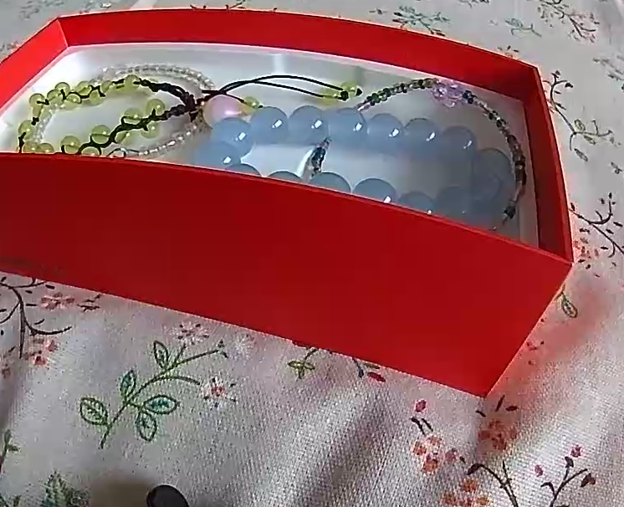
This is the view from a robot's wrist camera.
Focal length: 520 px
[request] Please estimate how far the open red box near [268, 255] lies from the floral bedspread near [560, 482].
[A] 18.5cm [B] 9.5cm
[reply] B
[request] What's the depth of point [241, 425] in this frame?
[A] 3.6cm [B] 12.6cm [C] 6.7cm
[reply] B
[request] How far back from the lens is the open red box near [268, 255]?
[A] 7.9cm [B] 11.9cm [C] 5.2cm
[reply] B
